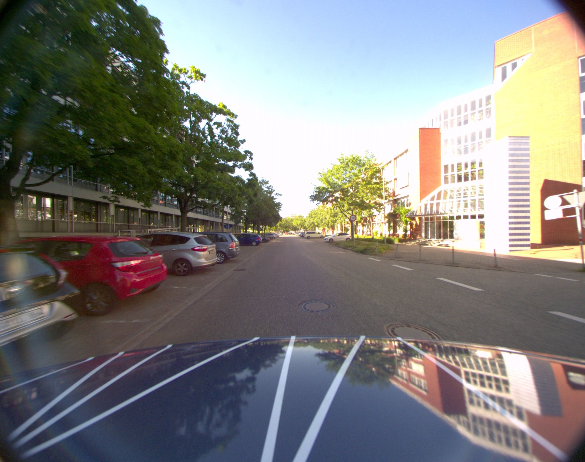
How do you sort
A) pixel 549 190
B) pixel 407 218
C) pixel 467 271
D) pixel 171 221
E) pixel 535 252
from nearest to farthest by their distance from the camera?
pixel 467 271 → pixel 535 252 → pixel 549 190 → pixel 407 218 → pixel 171 221

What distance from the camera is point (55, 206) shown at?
54.2 feet

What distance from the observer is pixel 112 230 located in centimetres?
2185

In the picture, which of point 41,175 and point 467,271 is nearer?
point 467,271

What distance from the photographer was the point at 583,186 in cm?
1616

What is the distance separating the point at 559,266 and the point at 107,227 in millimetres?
34599

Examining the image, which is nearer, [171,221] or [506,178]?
[506,178]

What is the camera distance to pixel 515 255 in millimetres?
14083

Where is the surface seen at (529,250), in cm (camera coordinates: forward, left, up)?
(1512, -1733, -128)

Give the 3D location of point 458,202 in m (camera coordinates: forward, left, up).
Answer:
(27.51, -22.04, 4.10)

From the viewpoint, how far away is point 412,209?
27758mm

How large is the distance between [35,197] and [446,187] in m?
40.8

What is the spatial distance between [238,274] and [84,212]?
2035 cm

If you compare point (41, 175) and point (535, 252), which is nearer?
point (535, 252)

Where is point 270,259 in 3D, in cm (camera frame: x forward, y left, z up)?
(1291, 145, -166)

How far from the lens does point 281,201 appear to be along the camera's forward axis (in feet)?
118

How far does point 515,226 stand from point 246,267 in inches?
760

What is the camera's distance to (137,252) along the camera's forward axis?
488cm

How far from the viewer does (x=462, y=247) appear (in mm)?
19209

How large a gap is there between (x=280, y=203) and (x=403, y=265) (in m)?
25.1

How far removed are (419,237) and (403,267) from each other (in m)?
20.7

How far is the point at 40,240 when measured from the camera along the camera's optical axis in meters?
15.5

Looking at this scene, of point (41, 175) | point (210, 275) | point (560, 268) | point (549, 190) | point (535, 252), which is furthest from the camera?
point (549, 190)
